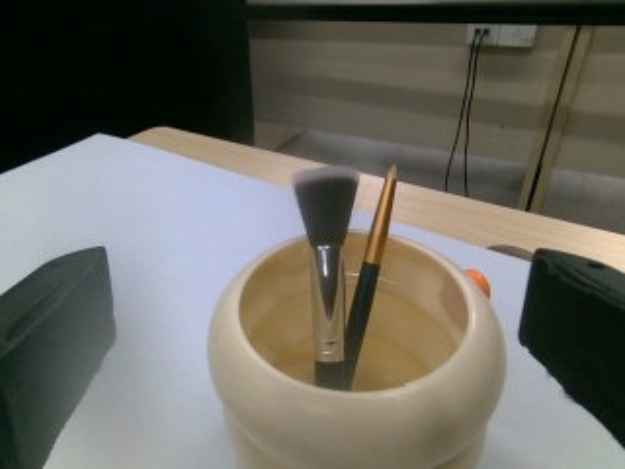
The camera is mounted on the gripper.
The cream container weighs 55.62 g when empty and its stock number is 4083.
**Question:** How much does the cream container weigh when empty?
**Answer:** The cream container weighs 55.62 g when empty.

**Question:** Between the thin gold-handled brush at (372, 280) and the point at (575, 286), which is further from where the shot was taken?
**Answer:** thin gold-handled brush at (372, 280)

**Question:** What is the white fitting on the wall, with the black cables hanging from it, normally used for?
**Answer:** It is normally used to plug in electrical devices or cables.

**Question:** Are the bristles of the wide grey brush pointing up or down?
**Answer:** The bristles of the wide grey brush are pointing up.

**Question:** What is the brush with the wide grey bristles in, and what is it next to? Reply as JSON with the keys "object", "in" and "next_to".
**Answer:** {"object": "brush with wide grey bristles", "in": "cream container", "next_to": "thin pointed brush"}

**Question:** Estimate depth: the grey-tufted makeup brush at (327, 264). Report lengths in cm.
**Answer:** 16.8

